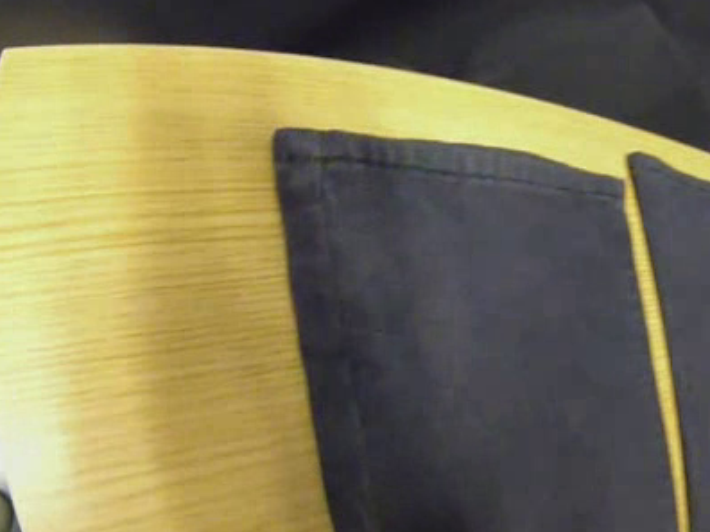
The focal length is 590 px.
The camera depth at the table near (x=138, y=337) is 0.16 m.
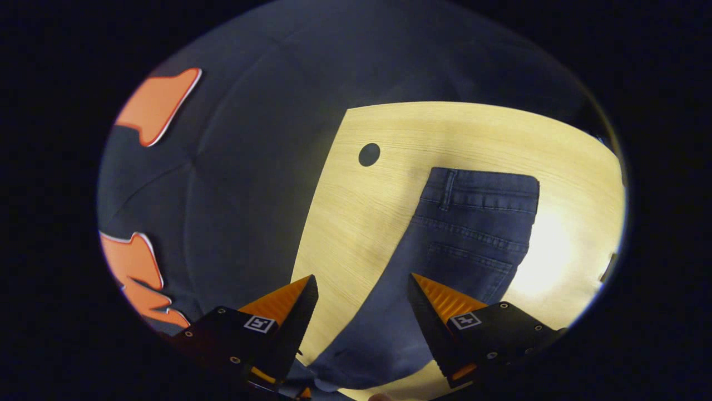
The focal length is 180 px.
The camera depth at the jeans near (x=473, y=223) is 0.20 m.
